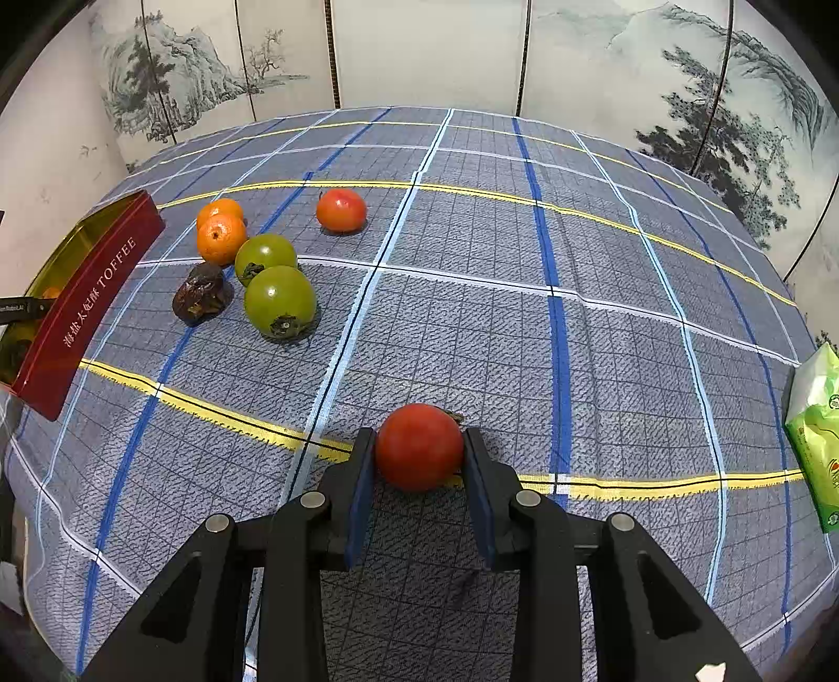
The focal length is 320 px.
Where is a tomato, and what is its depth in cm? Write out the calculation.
Position in the image: (418, 446)
Edges: (375, 447), (463, 447)
Size in pixels = 463 - 375 = 88 px
Real size ~ 3.0 cm
Depth = focal length * real size / size in pixels = 320 * 3.0 / 88 = 10.9 cm
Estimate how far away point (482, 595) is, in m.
0.09
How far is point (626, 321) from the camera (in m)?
0.16
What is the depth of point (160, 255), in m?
0.21
